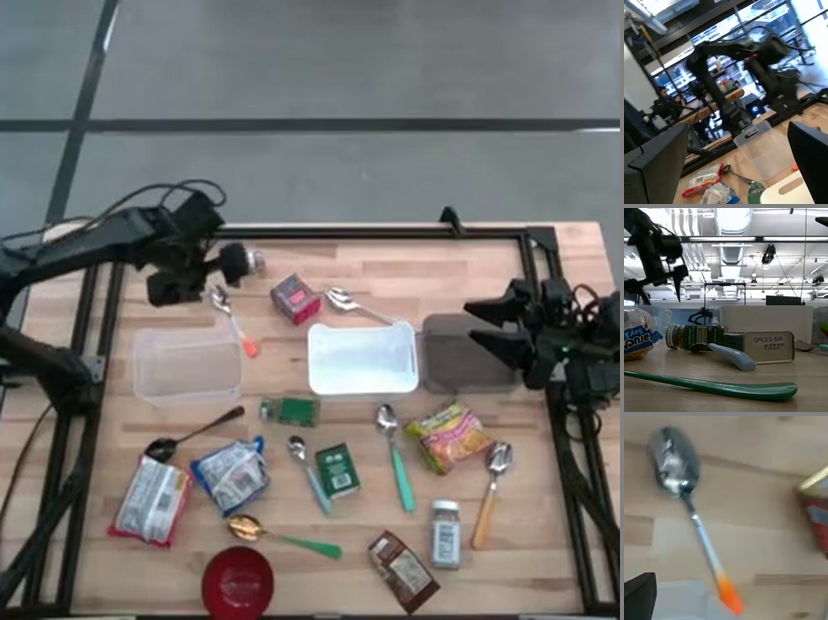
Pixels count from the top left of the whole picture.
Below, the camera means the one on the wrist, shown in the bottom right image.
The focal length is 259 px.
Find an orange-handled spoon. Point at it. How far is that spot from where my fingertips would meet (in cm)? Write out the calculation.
Where the fingertips would meet: pixel (748, 582), depth ≈ 11.0 cm
Orange-handled spoon: pixel (708, 546), depth ≈ 21.4 cm
Forward = object depth - fingertip depth = 21.4 - 11.0 = 10.4 cm
Right of the fingertips ≈ -2.4 cm
Down from the fingertips ≈ -1.1 cm
Total distance = √(forward² + right² + down²) = √(10.4² + (-2.4)² + (-1.1)²) = 10.7 cm
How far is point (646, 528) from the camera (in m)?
0.19
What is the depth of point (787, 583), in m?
0.26
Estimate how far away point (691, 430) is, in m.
0.18
